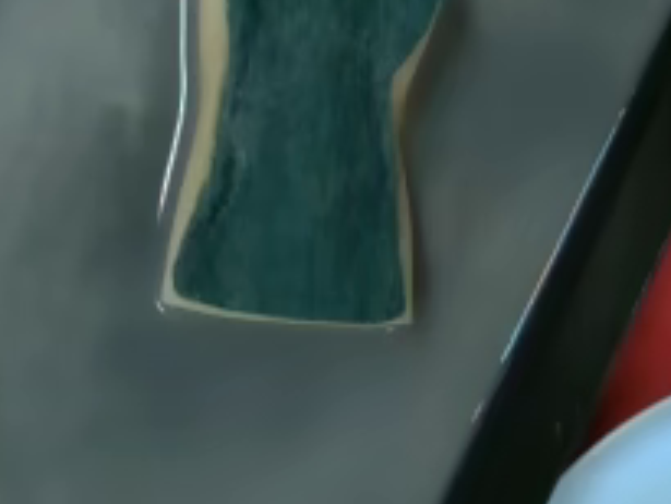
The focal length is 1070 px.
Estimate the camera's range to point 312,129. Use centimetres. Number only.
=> 22.2
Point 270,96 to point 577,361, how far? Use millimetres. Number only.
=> 89
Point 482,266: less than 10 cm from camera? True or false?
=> False.
